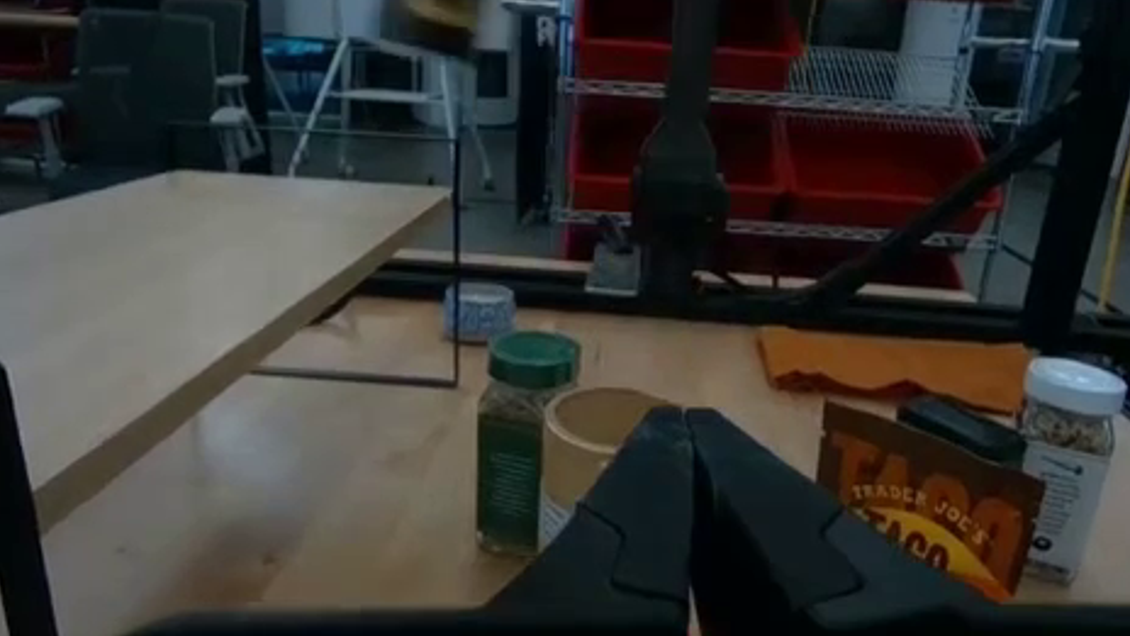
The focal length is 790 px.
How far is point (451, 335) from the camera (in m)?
0.68
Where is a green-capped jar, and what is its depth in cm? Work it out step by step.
Position in the image: (534, 359)
Endpoints: (495, 552), (539, 332)
Size in the image = √((539 − 495)² + (552 − 332)²) = 224 px
Actual size ≈ 11.6 cm
Distance from the camera = focal length × actual size ÷ size in the image = 790 × 11.6 ÷ 224 = 40.9 cm
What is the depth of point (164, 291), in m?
0.31
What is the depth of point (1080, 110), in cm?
72.4
